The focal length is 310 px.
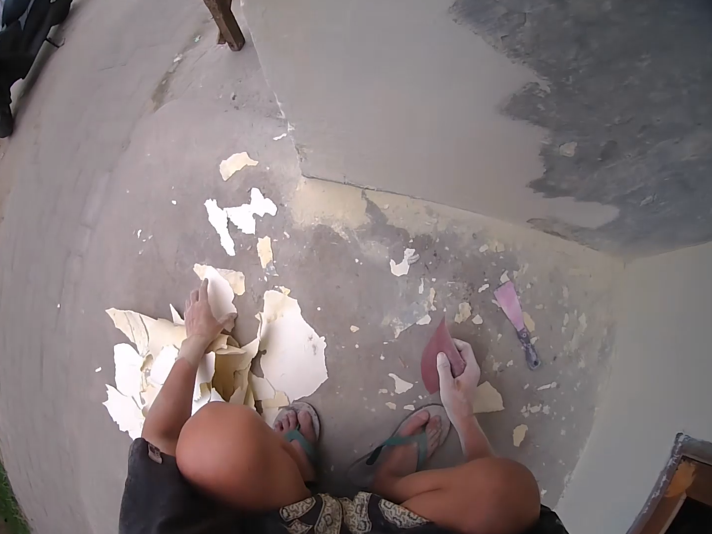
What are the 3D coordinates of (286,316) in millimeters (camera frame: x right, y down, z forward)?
(-140, 101, 602)

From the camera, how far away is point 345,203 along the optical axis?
24.82 inches

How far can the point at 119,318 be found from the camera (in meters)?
0.600

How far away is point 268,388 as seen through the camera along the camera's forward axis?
58.1 cm

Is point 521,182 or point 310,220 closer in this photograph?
point 521,182

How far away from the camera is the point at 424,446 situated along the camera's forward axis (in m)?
0.515

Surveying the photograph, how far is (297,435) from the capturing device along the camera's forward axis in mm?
528

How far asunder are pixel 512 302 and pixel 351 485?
52.0cm

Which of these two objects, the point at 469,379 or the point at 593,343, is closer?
the point at 469,379

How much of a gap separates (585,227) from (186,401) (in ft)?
2.610

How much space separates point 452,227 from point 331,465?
562 millimetres

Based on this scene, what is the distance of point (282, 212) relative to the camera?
0.639m

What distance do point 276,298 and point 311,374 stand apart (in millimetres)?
173

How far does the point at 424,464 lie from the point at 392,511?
32.9cm

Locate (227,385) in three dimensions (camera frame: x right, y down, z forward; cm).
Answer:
(-26.3, 24.9, 55.8)

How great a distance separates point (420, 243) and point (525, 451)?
542 mm

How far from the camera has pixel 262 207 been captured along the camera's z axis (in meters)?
0.641

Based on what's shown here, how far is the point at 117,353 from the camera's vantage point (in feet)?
1.993

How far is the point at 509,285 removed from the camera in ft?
1.937

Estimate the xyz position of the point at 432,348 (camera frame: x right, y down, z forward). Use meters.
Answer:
(0.132, 0.139, 0.497)

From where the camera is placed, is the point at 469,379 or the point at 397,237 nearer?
the point at 469,379
